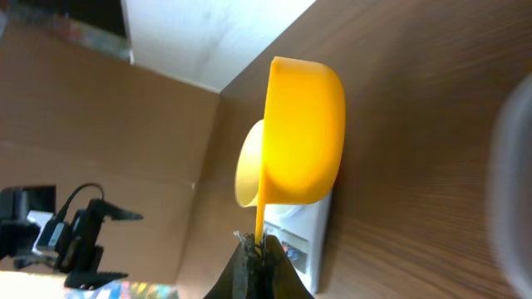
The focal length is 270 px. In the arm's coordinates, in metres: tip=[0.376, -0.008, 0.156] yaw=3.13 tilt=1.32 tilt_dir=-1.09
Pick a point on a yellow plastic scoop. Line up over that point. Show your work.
Yellow plastic scoop: pixel (291, 154)
Spot straight below the gripper: (514, 283)
Error right in the picture ≈ 0.011 m, after correcting for the viewing angle (in raw pixels, the point is left of the landing spot)
Error up in the picture ≈ 0.036 m
Picture right, in the arm's axes = (cos(yaw), sin(yaw)) = (cos(3.13), sin(3.13)) = (-1.000, 0.012)
Picture up, in the arm's axes = (-sin(yaw), cos(yaw)) = (-0.012, -1.000)
Move = error right · picture right + error up · picture up = 0.011 · (-1.000, 0.012) + 0.036 · (-0.012, -1.000) = (-0.011, -0.036) m
New position = tip + move = (0.376, -0.008) + (-0.011, -0.036) = (0.365, -0.044) m
Length of the move = √((-0.011)² + (-0.036)²) = 0.038 m
Lined up before moving (within 0.02 m)? 0.038 ≥ 0.02, so no
